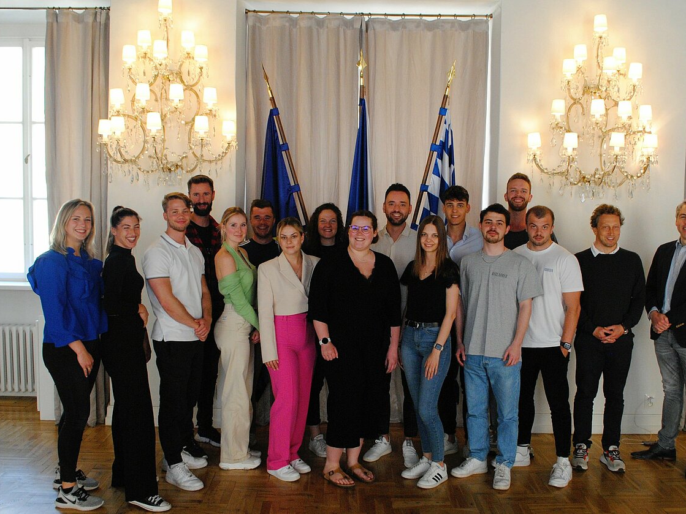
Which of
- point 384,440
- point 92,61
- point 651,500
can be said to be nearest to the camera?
point 651,500

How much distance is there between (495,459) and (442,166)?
213cm

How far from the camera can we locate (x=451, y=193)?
355 cm

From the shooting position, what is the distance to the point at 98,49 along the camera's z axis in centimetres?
447

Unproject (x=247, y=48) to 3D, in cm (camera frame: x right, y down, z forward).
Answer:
(-77, -170, 460)

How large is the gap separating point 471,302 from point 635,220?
1.80 m

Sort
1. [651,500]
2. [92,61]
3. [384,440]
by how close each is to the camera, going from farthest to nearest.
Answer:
[92,61], [384,440], [651,500]

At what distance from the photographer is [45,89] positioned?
14.8 feet

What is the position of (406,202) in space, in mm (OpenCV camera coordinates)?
(413, -356, 3658)

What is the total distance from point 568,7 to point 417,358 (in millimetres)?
2905

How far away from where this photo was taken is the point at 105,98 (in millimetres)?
4470

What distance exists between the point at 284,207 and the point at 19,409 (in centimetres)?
271

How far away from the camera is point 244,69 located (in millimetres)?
4550

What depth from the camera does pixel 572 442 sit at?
4034 millimetres

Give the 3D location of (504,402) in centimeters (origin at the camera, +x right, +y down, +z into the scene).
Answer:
(95, 86, 329)

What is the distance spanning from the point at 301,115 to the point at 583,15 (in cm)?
229

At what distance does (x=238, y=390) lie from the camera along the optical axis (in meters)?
3.49

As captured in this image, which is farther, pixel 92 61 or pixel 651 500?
pixel 92 61

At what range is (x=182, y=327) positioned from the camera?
3306 mm

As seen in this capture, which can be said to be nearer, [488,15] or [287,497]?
[287,497]

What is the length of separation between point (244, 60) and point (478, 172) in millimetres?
2085

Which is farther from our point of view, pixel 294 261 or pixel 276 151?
pixel 276 151

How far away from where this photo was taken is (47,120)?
4525 millimetres
